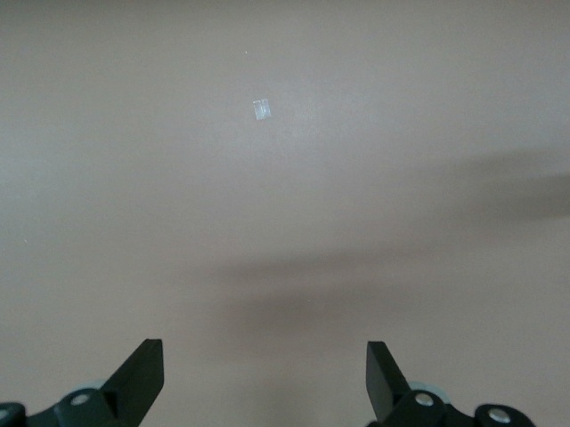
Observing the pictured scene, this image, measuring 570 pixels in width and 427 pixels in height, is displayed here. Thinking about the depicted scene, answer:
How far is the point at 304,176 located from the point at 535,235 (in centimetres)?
39.7

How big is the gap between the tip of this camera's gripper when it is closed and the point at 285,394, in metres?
0.530

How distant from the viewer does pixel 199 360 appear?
0.622 meters

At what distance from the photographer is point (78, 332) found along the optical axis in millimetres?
624

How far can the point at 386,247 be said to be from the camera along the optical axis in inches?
22.85

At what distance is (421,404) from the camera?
0.102 meters

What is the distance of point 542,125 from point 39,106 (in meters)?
0.818

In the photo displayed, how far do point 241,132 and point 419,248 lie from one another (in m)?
0.354

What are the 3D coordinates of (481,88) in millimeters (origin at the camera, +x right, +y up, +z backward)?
(304, 203, -538)

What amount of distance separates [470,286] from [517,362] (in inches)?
6.46

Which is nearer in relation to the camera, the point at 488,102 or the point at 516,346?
the point at 488,102

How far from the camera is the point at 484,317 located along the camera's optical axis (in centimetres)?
59.0

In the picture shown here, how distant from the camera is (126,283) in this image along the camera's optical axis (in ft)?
1.993

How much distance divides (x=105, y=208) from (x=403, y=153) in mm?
508

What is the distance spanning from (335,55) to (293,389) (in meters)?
0.576

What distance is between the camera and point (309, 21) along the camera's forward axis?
0.533 meters

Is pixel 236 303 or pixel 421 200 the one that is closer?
pixel 421 200

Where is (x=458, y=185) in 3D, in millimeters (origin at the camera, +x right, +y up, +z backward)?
(278, 52, -561)

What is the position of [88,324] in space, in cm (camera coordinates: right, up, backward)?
(-36.2, -19.4, -62.1)

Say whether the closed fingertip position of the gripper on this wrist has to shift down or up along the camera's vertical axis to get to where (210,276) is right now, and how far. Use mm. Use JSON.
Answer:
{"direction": "down", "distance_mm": 40}

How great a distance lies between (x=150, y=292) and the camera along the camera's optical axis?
0.608 meters

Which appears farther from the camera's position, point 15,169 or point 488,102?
point 15,169

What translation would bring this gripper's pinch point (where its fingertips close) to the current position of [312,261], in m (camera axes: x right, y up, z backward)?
(0.052, -0.014, -0.424)

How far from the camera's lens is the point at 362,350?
60.3cm

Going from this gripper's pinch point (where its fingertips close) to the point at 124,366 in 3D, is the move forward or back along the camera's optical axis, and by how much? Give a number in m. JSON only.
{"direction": "back", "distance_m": 0.038}
